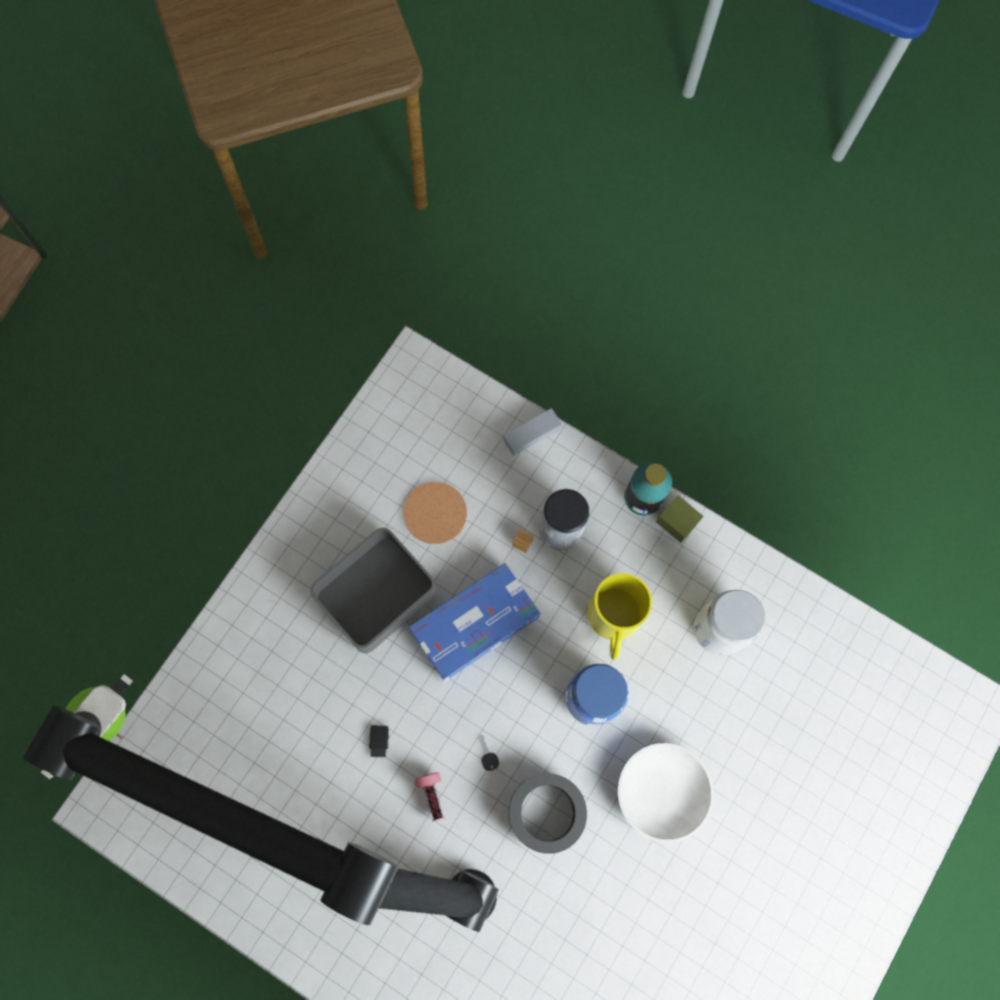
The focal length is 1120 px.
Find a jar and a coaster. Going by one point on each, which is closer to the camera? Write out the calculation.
Jar: at (597, 694), depth ≈ 152.2 cm
Coaster: at (435, 512), depth ≈ 170.9 cm
Depths: 152.2 < 170.9
Answer: jar
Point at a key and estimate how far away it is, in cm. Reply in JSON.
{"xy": [488, 756], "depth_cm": 161.6}
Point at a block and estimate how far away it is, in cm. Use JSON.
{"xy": [679, 519], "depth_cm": 167.9}
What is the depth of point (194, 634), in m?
1.656
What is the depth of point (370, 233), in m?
2.527
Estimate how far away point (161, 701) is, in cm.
163.0
